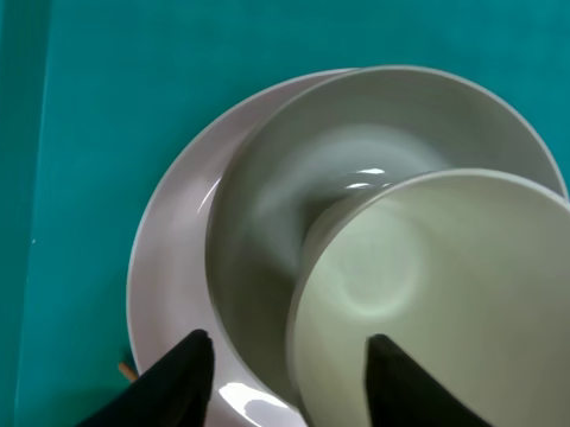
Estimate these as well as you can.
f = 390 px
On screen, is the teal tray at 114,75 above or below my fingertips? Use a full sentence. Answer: The teal tray at 114,75 appears above the fingertips in the image.
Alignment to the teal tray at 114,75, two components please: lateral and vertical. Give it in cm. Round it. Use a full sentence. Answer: The lateral and vertical move bringing the gripper in line with the teal tray at 114,75 is 8 cm to the left and 5 cm up.
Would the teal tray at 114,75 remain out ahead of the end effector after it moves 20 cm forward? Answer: no
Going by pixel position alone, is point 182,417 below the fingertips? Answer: Yes.
